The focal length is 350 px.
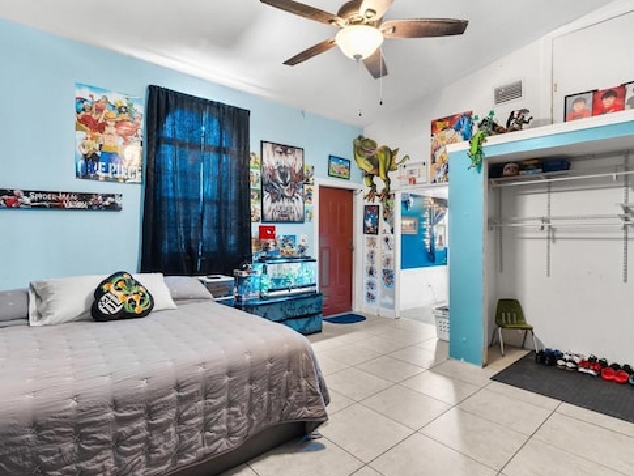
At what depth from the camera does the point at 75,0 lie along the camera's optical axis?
2.45 metres

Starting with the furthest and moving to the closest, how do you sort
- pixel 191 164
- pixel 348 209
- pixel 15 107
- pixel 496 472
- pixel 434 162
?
pixel 348 209, pixel 434 162, pixel 191 164, pixel 15 107, pixel 496 472

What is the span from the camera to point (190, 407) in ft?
5.46

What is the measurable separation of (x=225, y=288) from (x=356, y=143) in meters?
3.00

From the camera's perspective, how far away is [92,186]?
9.94 feet

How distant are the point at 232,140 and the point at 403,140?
2364mm

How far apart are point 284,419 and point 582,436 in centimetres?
186

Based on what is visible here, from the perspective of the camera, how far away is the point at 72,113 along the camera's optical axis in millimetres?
2902

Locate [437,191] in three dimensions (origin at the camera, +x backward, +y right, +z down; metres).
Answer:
(-5.48, 1.90, -0.74)

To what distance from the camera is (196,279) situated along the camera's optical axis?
333 centimetres

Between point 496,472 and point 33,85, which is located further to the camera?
point 33,85

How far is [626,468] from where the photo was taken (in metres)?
1.91

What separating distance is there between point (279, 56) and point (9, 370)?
123 inches

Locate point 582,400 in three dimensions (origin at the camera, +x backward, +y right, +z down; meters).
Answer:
(-2.67, 2.00, 1.22)

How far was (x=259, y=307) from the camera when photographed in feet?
12.5

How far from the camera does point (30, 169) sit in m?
2.73

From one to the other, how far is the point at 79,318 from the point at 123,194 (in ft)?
4.01

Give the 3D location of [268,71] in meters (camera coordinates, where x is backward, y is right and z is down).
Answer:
(-3.59, -0.51, -1.75)

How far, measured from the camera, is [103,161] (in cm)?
307

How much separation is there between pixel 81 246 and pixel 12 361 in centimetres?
153

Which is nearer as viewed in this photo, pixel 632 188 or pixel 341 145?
pixel 632 188

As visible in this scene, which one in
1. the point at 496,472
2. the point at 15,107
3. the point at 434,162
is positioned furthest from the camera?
the point at 434,162

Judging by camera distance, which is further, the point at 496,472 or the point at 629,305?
the point at 629,305
